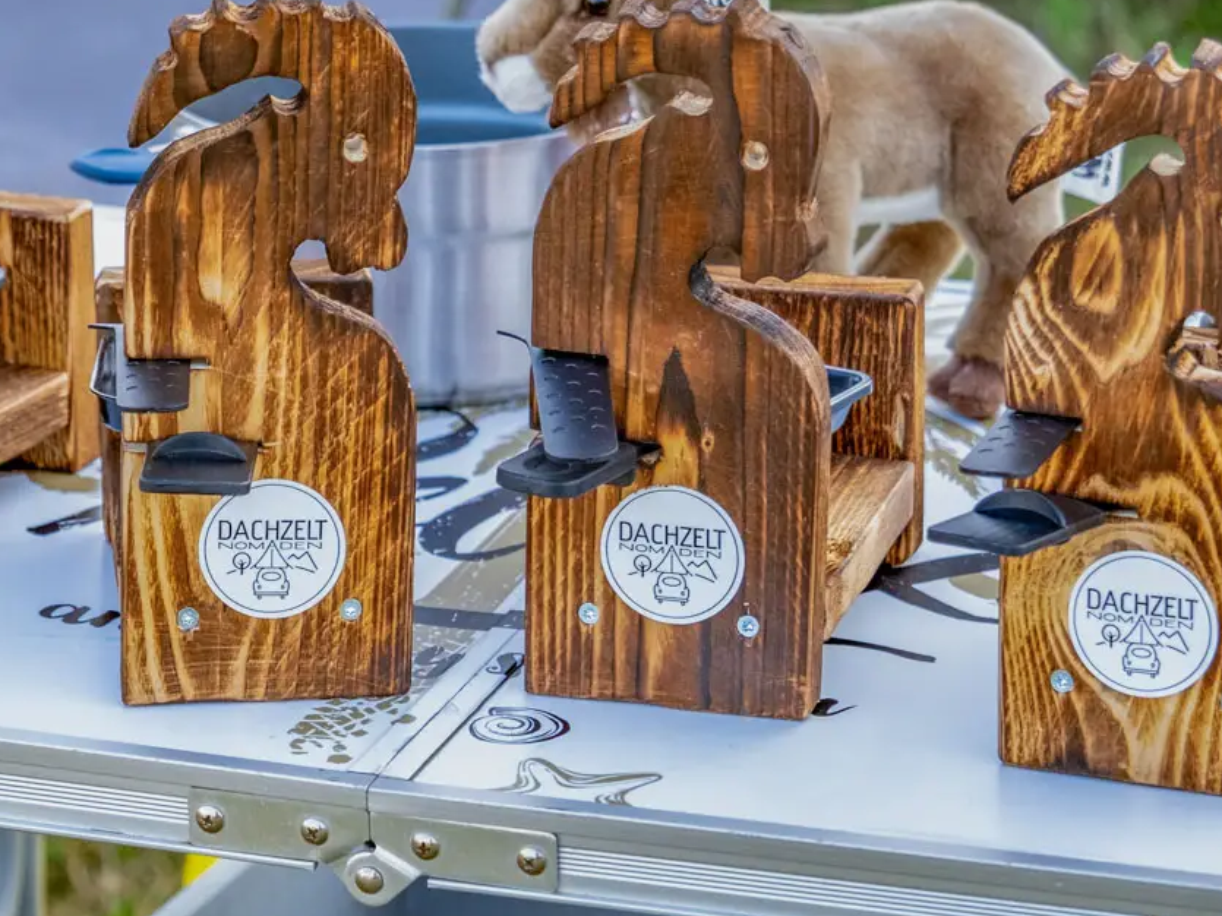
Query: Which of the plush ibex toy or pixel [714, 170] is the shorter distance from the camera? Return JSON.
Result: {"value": "pixel [714, 170]"}
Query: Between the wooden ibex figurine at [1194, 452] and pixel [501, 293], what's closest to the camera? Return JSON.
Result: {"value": "wooden ibex figurine at [1194, 452]"}
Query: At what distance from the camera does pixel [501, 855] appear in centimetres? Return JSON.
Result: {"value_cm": 167}
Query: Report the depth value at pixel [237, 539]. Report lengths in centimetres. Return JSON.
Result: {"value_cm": 173}
